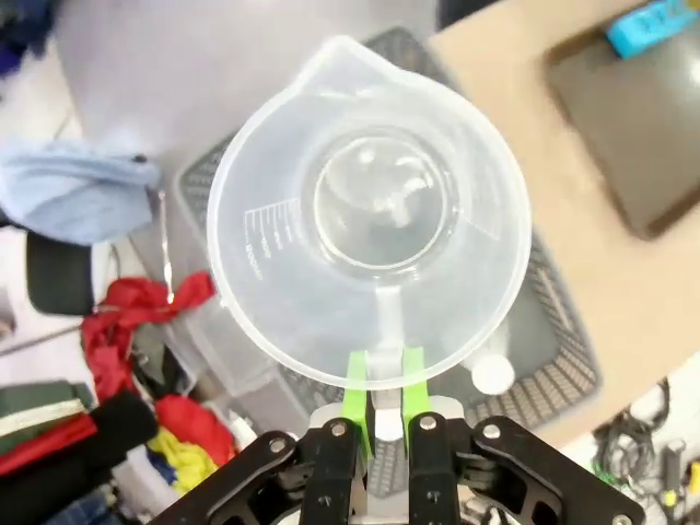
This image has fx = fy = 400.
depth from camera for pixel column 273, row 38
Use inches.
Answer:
54.0 in
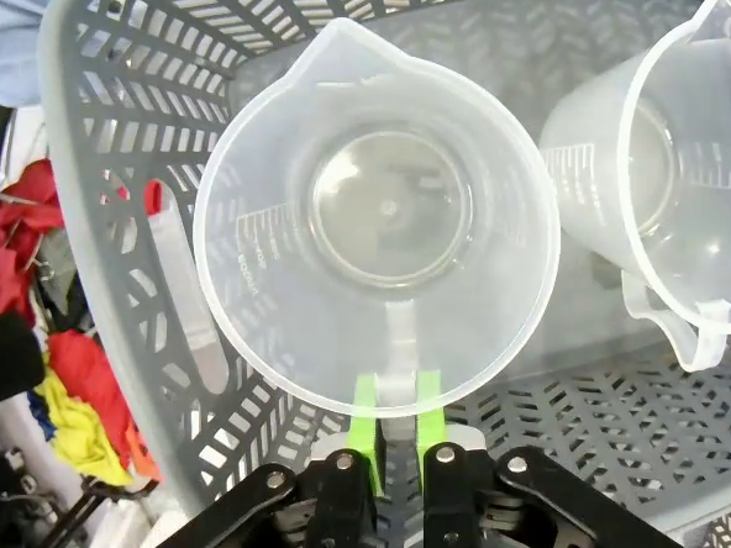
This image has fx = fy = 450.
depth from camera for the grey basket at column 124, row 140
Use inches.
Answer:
5.3 in
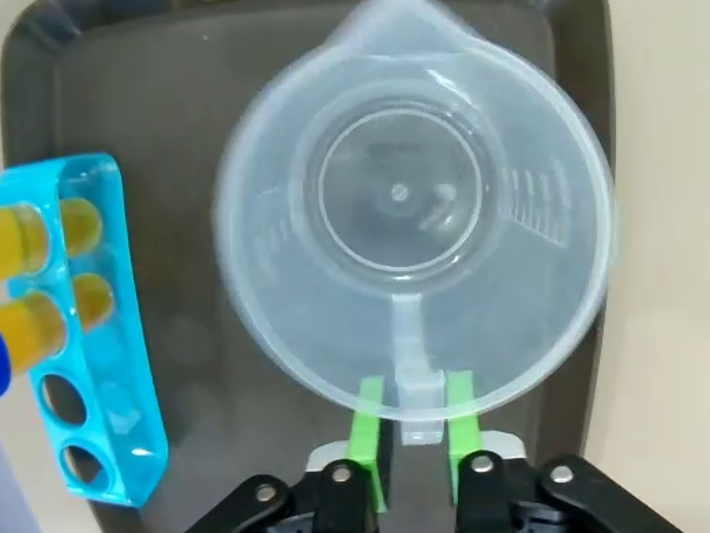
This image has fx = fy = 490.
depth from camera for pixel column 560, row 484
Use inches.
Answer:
3.6 in
